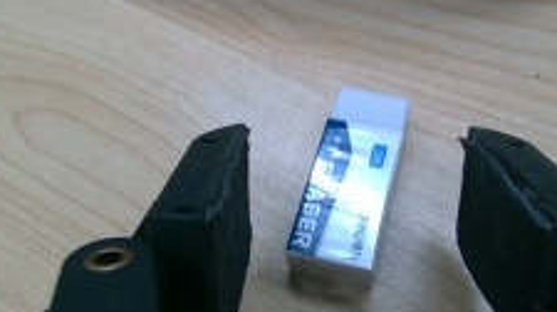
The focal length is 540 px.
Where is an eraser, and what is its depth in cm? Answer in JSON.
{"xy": [335, 231], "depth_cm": 10.0}
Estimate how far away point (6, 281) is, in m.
0.116
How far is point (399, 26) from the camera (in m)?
0.150
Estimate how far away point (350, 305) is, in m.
0.110
